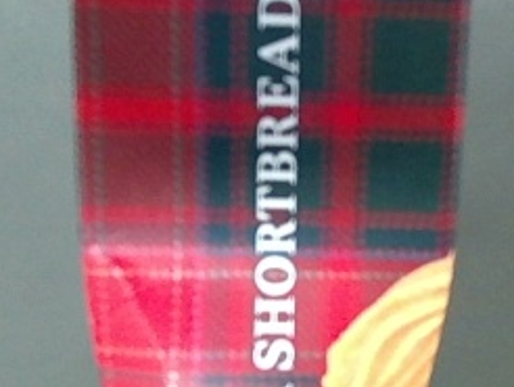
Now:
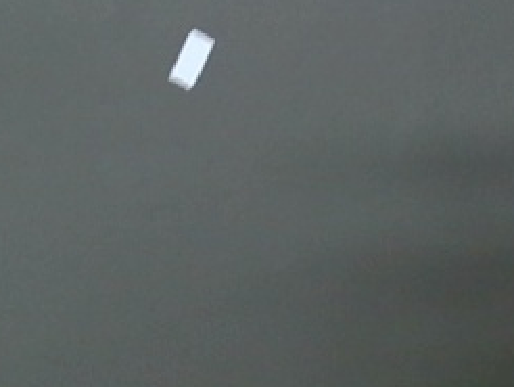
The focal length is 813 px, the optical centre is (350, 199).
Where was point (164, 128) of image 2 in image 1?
hidden
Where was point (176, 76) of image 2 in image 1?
hidden
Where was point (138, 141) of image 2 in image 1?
hidden
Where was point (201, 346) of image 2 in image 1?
out of view
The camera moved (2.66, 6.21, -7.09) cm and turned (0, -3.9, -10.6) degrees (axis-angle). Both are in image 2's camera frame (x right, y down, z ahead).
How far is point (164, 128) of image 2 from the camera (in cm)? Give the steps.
Same point in image 1: hidden, so can't triangulate
Depth by eye ≈ 58.0 cm
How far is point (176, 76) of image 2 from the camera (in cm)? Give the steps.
Same point in image 1: hidden, so can't triangulate
Depth by eye ≈ 57.0 cm
